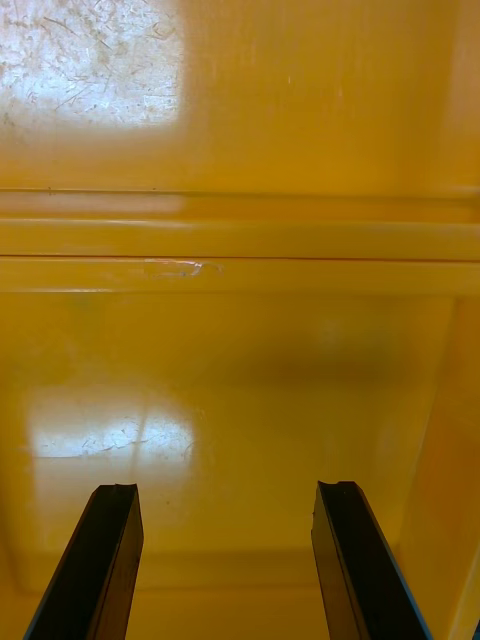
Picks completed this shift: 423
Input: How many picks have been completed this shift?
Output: 423 picks have been completed this shift.
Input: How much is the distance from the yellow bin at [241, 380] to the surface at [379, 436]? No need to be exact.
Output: 11 centimetres
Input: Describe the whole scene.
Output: The camera looks down at glossy yellow-orange plastic bins, with a raised rim running across the view between two empty sections. The plastic is scuffed and reflects patches of light. Two dark gripper fingers reach in from the bottom edge.
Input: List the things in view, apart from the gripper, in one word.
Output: Bins
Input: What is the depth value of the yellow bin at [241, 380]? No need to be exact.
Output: 25 centimetres
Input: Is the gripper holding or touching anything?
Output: No, there is nothing between its two fingers.
